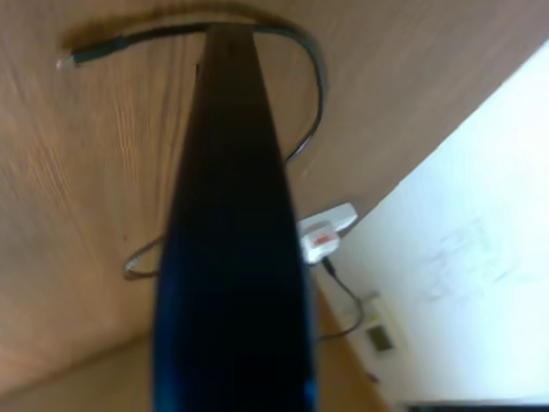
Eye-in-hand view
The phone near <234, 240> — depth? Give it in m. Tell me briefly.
Estimated at 0.048 m.
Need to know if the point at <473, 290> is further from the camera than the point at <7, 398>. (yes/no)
No
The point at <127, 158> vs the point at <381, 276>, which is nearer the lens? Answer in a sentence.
The point at <127, 158> is the nearer one.
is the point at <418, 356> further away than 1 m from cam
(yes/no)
No
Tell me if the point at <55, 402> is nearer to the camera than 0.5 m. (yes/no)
No
